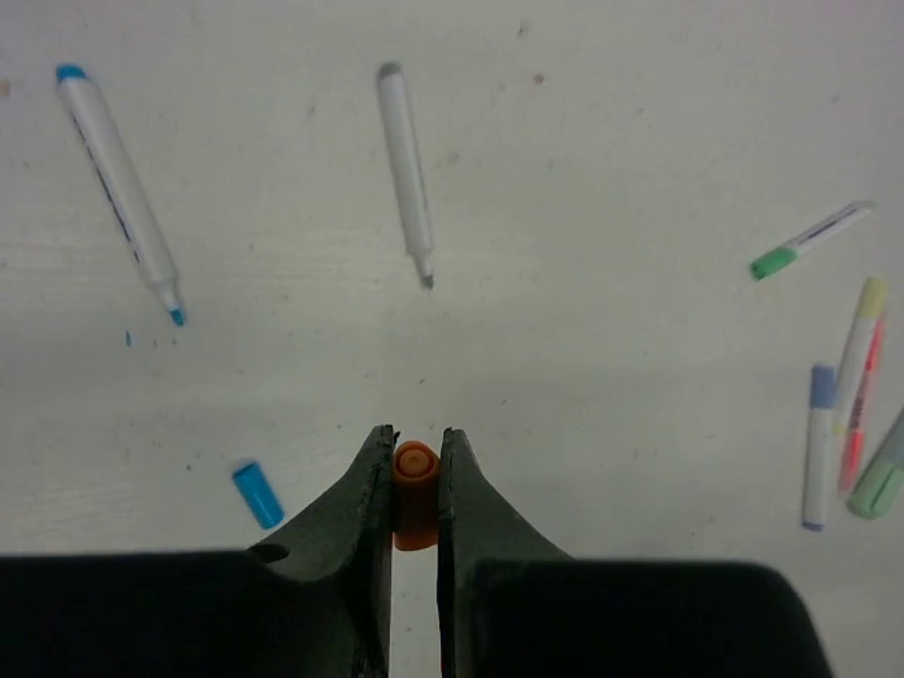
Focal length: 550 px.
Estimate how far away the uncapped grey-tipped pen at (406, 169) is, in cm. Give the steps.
Physical span ≈ 11.5 cm
Endpoints: (387, 64), (428, 289)
Span in the image = sqrt((428 - 387)^2 + (289 - 64)^2) = 229 px
Depth = focal length * physical span / span in the image = 550 * 11.5 / 229 = 27.6 cm
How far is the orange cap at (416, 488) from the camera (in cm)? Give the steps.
Physical span ≈ 2.7 cm
Endpoints: (416, 441), (416, 550)
Span in the image = 550 - 441 = 109 px
Depth = focal length * physical span / span in the image = 550 * 2.7 / 109 = 13.6 cm
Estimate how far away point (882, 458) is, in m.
0.43
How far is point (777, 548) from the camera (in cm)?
40.2
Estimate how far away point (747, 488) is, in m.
0.39
